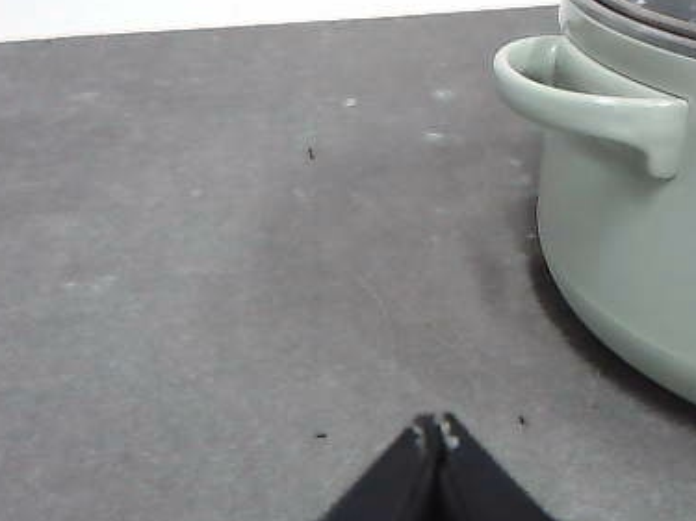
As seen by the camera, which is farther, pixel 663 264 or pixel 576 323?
pixel 576 323

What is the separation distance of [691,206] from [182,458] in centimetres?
19.3

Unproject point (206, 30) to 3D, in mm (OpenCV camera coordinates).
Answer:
(-122, -201, 756)

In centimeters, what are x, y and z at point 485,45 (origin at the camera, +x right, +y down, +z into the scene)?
(11.0, -17.2, 66.8)

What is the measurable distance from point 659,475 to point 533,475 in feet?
0.14

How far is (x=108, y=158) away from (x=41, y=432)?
0.817 ft

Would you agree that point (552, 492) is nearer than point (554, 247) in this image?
Yes

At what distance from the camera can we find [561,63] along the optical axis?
28.2 cm

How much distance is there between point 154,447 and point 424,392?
0.10 metres

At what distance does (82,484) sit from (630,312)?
0.648 feet

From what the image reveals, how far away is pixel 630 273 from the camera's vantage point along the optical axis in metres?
0.28

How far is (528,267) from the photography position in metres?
0.39

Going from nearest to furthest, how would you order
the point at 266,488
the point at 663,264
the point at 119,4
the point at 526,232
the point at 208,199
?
the point at 663,264, the point at 266,488, the point at 526,232, the point at 208,199, the point at 119,4

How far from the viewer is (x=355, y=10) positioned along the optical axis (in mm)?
771

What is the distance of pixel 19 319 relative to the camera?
1.280 ft

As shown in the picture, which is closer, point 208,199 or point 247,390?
point 247,390

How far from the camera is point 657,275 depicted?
0.26m

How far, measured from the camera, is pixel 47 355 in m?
0.37

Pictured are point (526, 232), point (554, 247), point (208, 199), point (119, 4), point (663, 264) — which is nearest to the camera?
point (663, 264)

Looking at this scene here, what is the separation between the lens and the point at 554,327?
350 mm

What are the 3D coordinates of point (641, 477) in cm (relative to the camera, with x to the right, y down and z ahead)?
(9.8, 7.3, 27.4)

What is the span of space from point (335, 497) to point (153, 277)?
6.75 inches

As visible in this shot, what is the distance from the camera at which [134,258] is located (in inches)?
16.92
